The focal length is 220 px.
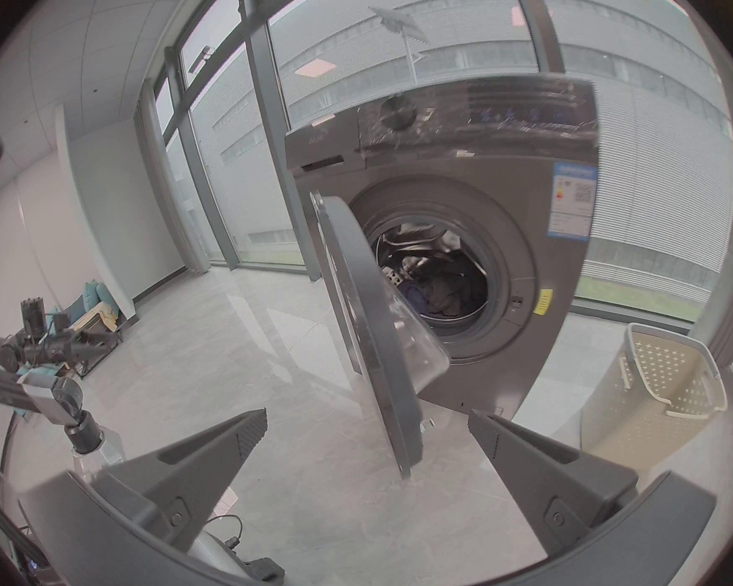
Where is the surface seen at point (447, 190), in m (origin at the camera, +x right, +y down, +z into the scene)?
(0.132, -0.168, 0.326)

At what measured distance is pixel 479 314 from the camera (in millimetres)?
467

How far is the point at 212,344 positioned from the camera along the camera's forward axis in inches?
46.60

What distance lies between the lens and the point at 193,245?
7.826 ft

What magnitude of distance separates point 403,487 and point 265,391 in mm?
661

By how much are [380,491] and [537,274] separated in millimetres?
650

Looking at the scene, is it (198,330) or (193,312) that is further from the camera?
(193,312)

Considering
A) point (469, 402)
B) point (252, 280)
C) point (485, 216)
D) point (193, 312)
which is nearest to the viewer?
point (485, 216)

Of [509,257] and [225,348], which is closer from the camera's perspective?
[509,257]

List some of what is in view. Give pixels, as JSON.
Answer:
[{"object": "drum", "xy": [471, 266]}]

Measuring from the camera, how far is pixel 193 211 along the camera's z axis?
2230 mm

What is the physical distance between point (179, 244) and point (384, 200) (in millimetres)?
3651

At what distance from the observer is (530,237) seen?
28.7 cm

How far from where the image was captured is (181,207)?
6.973 ft

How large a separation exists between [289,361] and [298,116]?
4.771ft

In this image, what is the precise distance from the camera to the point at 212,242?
7.921 ft

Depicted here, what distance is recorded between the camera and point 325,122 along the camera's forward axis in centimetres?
35.7

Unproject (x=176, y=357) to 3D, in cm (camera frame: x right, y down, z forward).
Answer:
(-126.4, 41.9, 112.5)
